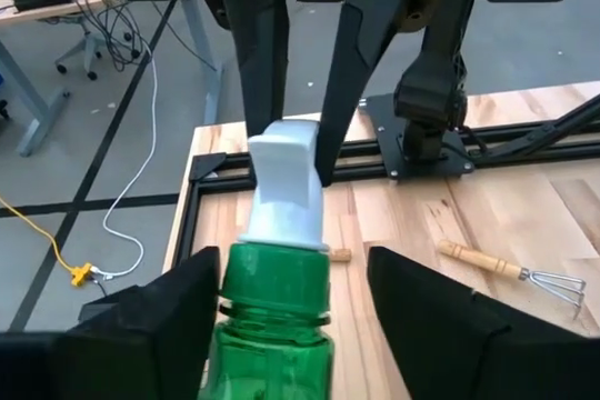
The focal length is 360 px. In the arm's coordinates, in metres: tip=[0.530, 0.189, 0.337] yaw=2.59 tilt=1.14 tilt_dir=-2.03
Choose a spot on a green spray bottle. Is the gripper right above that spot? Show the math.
Green spray bottle: at (272, 348)
Going straight down, the gripper lands at: (297, 265)
Gap right in the image ≈ -0.007 m
Gap up in the image ≈ -0.028 m
Image right, in the arm's axes = (cos(yaw), sin(yaw)) = (cos(2.59), sin(2.59)) = (-0.852, 0.524)
Image up, in the arm's axes = (-sin(yaw), cos(yaw)) = (-0.524, -0.852)
Move = gap right * image right + gap up * image up = -0.007 * (-0.852, 0.524) + (-0.028) * (-0.524, -0.852) = (0.021, 0.020) m
New position = tip + move = (0.530, 0.189) + (0.021, 0.020) = (0.551, 0.209) m
Distance to move = sqrt(0.021^2 + 0.020^2) = 0.029 m
Lined up (within 0.02 m)? 0.029 >= 0.02, so no
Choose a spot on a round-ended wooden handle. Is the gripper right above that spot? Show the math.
Round-ended wooden handle: at (455, 250)
Going straight down, the gripper lands at: (297, 265)
Gap right in the image ≈ 0.176 m
Gap up in the image ≈ 0.219 m
Image right, in the arm's axes = (cos(yaw), sin(yaw)) = (cos(2.59), sin(2.59)) = (-0.852, 0.524)
Image up, in the arm's axes = (-sin(yaw), cos(yaw)) = (-0.524, -0.852)
Move = gap right * image right + gap up * image up = 0.176 * (-0.852, 0.524) + 0.219 * (-0.524, -0.852) = (-0.265, -0.094) m
New position = tip + move = (0.530, 0.189) + (-0.265, -0.094) = (0.265, 0.095) m
Distance to move = sqrt((-0.265)^2 + (-0.094)^2) = 0.281 m
Lined up (within 0.02 m)? 0.281 >= 0.02, so no
